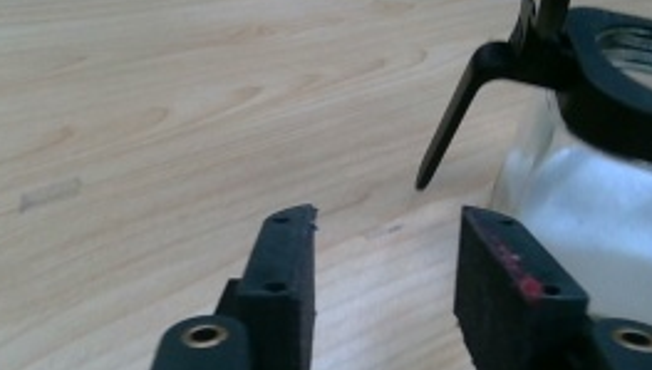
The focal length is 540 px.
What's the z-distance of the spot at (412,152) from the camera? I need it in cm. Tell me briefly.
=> The estimated depth of the spot at (412,152) from the camera is 25.2 cm.
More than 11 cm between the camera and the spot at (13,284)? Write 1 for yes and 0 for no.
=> 1
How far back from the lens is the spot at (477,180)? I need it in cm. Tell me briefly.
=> Seen from the camera, the spot at (477,180) lies at a depth of 24.2 cm.
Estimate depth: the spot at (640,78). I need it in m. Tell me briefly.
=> From where the picture was taken, the spot at (640,78) is about 0.182 m away.
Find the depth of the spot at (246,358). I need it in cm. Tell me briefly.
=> The spot at (246,358) has a depth from the camera of 6.7 cm.
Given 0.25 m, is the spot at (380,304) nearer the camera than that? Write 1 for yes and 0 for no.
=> 1
